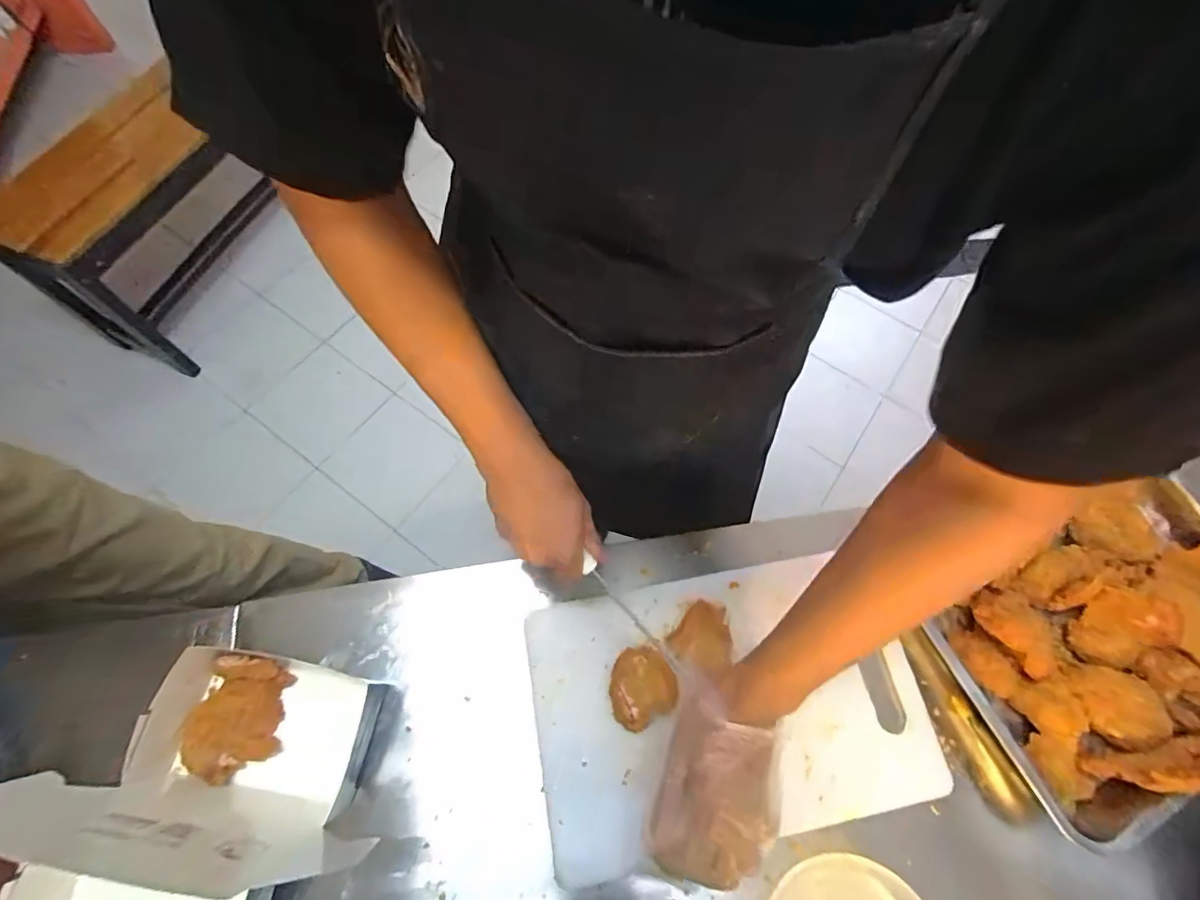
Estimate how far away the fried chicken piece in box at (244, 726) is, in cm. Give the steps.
Edge pixels: (249, 654), (221, 785)
Physical size ≈ 13.0 cm
Size in the image = √((249 − 221)² + (785 − 654)²) = 134 px
Focal length ≈ 520 px
Distance = focal length × physical size / size in the image = 520 × 13.0 / 134 = 50.4 cm
